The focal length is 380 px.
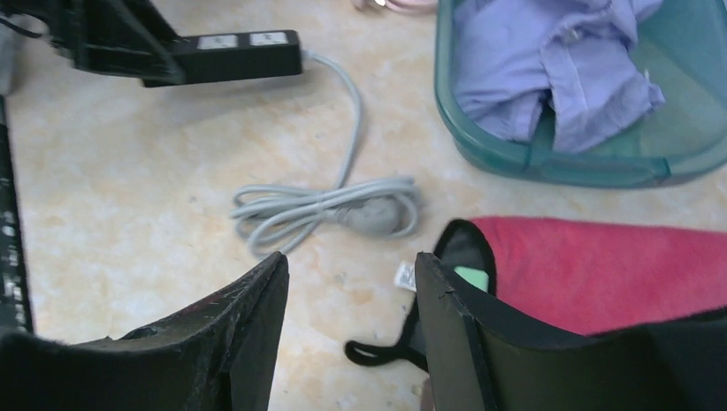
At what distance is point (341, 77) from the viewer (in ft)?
1.42

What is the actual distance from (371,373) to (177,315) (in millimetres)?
256

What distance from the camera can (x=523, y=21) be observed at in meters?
0.36

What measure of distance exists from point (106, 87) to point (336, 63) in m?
0.27

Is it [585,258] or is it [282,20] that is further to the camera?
[282,20]

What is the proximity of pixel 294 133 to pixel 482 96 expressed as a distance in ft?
0.64

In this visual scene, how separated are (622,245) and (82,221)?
50.7cm

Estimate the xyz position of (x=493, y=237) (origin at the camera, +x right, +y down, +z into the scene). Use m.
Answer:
(0.109, 0.027, 0.318)

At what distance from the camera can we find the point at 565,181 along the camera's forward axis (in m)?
0.30

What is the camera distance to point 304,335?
1.068 feet

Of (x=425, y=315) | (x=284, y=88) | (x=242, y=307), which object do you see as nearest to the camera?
(x=242, y=307)

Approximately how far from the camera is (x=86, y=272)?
0.36 m

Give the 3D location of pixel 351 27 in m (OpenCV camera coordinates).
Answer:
(-0.015, -0.216, 0.464)

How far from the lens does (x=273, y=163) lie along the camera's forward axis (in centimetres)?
39.4

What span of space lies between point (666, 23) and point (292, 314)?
478mm

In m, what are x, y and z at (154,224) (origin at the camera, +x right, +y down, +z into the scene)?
(-0.206, 0.019, 0.374)

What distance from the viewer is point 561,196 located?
0.36 m

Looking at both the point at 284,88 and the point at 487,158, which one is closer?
the point at 487,158

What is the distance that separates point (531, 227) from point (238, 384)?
0.30m

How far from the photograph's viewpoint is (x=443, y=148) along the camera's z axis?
15.40 inches

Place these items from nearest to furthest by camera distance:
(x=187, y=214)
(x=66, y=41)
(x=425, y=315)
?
(x=425, y=315) → (x=66, y=41) → (x=187, y=214)

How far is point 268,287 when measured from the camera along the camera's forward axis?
11.3cm
